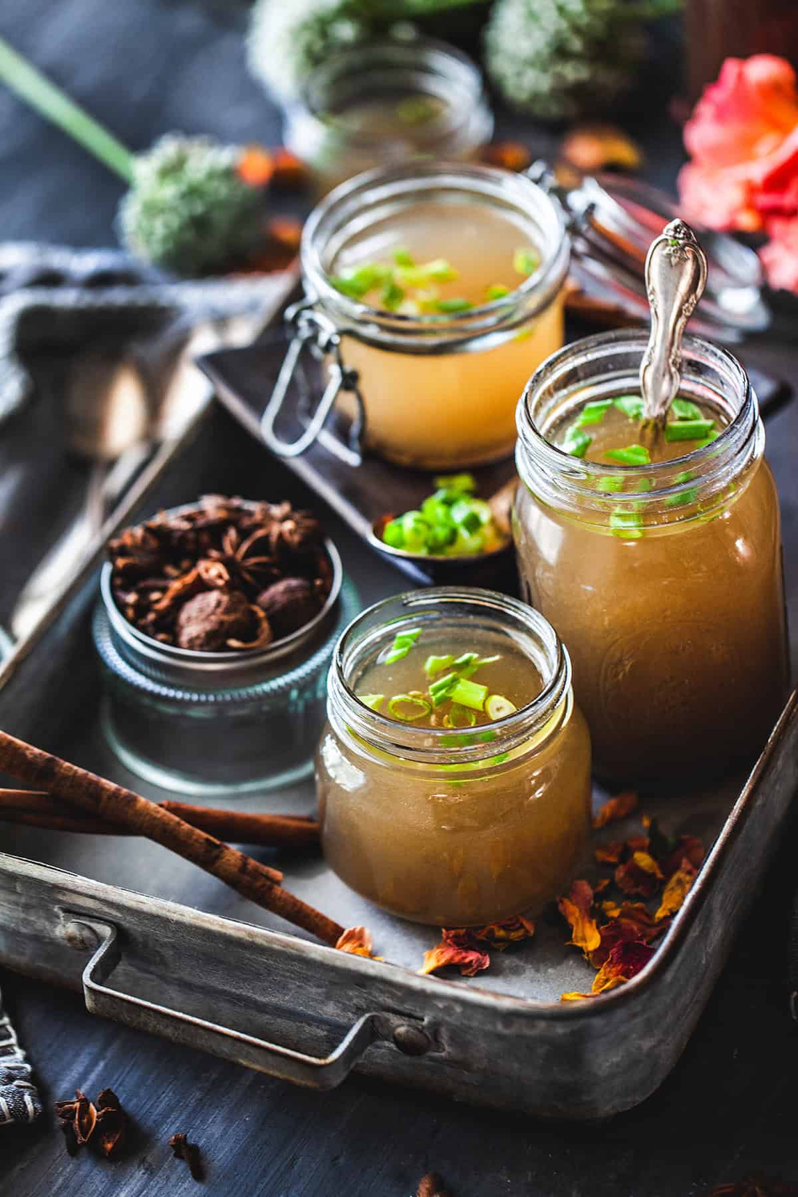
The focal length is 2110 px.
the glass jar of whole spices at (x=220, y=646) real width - 9.4 cm
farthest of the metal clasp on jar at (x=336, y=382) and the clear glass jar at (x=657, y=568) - The metal clasp on jar
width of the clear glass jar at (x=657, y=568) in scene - 7.5 cm
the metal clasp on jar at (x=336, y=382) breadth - 2.9 cm
